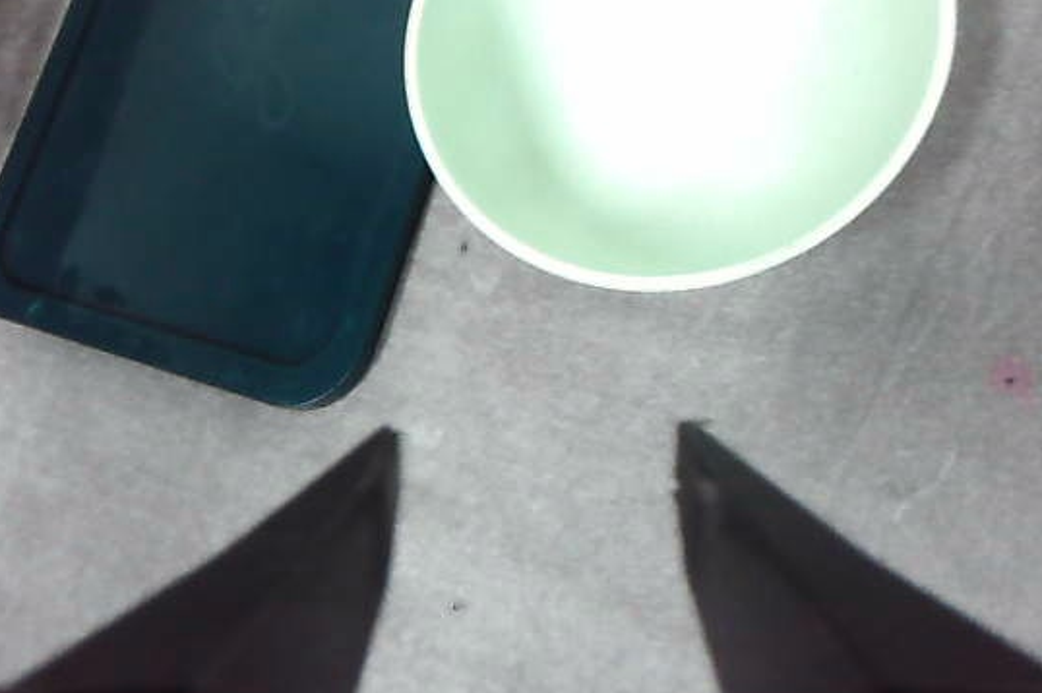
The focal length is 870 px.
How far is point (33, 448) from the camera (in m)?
0.300
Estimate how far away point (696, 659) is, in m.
0.234
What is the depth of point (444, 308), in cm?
27.5
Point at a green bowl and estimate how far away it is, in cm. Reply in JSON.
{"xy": [682, 31], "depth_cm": 28.0}
